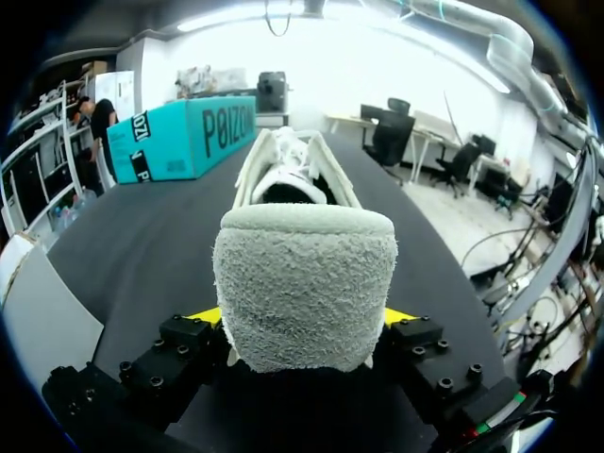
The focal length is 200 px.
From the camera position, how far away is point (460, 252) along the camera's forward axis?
1348 mm

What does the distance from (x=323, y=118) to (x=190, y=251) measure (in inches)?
119.48

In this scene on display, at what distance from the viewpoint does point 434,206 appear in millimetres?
2008

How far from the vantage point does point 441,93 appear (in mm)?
2221

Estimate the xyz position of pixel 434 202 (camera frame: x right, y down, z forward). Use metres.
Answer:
(1.632, -0.371, 2.085)

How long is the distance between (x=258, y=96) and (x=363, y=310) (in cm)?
286.0

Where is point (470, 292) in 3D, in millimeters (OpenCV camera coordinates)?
(184, 66, 156)

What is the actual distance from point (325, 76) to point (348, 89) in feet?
1.31

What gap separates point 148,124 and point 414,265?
1.620 ft

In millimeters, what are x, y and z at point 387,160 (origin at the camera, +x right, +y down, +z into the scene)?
(967, -824, 2059)

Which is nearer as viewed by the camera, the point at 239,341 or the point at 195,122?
the point at 239,341

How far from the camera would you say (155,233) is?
20.2 centimetres

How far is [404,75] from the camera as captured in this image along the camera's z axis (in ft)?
7.04

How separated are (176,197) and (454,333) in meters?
0.41

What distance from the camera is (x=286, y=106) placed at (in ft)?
7.75

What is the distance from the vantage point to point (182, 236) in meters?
0.20

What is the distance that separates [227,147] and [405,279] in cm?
47.3

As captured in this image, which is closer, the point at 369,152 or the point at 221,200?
the point at 221,200

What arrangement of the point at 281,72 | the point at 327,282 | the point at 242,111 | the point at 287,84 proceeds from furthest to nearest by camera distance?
the point at 287,84
the point at 281,72
the point at 242,111
the point at 327,282

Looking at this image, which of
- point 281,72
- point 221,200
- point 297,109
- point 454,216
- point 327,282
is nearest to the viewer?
point 327,282

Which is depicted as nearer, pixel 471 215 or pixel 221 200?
pixel 221 200

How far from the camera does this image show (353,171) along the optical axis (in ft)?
1.34

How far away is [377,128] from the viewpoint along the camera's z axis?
6.243 feet
